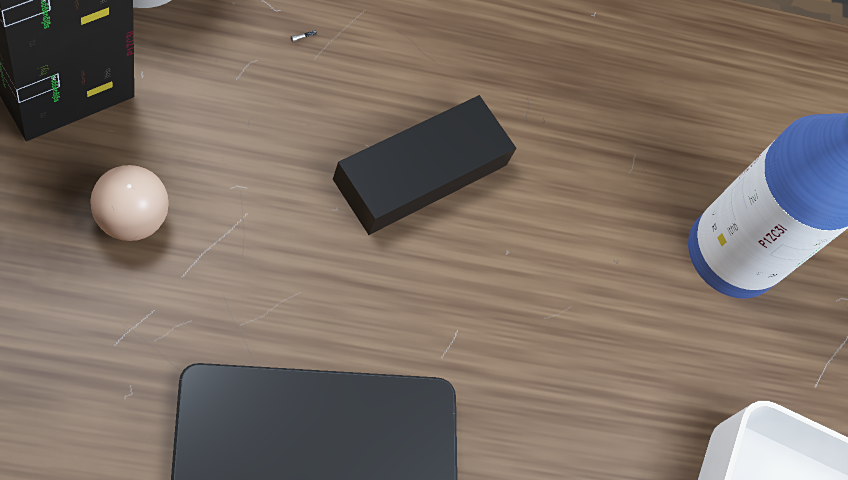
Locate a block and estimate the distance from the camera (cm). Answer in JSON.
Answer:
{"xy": [423, 164], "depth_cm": 72.3}

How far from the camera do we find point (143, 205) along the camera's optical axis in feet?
2.157

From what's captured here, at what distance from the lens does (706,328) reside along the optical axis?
745 mm

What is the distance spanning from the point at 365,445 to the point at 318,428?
0.091 feet

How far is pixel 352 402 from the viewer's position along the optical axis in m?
0.669

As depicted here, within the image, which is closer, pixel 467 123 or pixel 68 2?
pixel 68 2

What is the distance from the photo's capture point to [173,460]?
0.637 meters

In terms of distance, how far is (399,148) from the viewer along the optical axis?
28.49 inches

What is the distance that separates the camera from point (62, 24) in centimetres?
61.8

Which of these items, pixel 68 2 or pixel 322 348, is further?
pixel 322 348

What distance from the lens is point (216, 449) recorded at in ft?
2.108

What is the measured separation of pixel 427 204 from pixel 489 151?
5.0 centimetres

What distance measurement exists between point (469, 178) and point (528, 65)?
0.106m

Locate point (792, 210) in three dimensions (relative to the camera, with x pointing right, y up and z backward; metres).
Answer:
(0.203, 0.016, -0.659)

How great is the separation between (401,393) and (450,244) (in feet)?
0.341

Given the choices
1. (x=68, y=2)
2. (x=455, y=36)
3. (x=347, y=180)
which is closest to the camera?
(x=68, y=2)

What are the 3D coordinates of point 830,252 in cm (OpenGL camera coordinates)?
(26.8, -0.8, -78.7)

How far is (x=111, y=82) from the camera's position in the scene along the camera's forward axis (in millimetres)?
696
